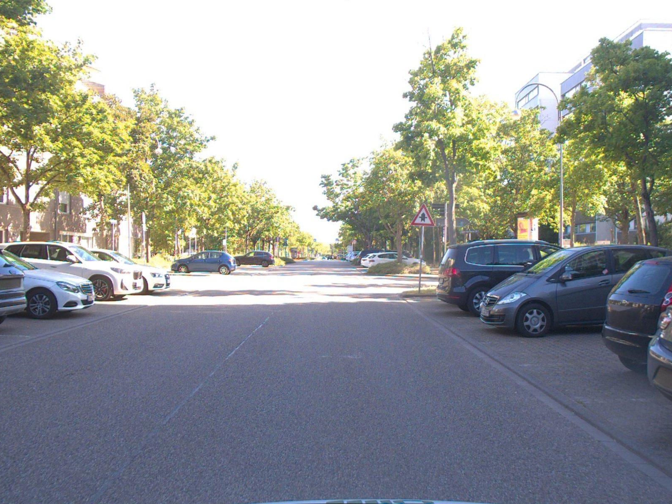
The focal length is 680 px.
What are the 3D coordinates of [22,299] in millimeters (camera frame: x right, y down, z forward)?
(-5715, 829, 12464)

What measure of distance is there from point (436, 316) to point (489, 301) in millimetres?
3500

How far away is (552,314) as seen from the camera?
12295 mm

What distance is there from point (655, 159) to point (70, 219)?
123 feet

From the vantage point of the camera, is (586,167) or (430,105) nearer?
(430,105)

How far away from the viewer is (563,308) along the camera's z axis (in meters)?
12.3

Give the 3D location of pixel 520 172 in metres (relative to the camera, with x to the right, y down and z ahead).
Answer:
(13.14, -5.38, 48.19)

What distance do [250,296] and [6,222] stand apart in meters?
20.5

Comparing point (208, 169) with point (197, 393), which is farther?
point (208, 169)

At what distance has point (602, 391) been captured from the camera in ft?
24.7

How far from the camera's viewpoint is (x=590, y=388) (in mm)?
7698

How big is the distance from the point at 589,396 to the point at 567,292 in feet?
17.2

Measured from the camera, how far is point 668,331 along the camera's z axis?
5738mm

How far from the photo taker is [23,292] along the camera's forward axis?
12.6m

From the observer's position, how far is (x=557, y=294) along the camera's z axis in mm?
12239

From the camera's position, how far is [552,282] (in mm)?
12280

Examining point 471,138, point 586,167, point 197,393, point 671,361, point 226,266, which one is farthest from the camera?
point 226,266

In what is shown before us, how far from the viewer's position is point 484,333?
1287cm

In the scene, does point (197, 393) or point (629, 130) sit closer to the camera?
point (197, 393)

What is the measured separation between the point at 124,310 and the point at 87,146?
1342 cm

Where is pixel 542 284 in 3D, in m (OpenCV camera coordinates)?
(3.77, 0.56, 12.30)

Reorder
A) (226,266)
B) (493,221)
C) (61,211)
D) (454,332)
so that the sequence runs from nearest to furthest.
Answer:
1. (454,332)
2. (226,266)
3. (61,211)
4. (493,221)

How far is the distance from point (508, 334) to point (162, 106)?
36.5 m
